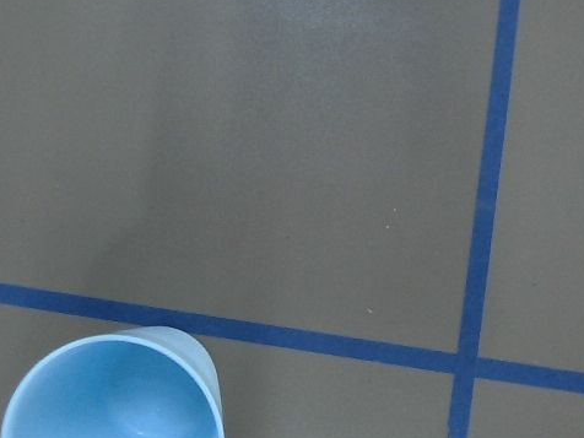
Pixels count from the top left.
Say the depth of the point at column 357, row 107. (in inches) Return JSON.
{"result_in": 11.1}

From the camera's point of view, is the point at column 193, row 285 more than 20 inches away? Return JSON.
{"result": false}

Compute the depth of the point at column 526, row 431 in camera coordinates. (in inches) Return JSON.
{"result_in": 11.1}

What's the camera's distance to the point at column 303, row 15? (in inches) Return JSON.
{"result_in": 11.0}

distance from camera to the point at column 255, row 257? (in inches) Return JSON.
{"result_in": 11.0}

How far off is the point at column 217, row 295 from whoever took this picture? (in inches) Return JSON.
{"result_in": 10.9}

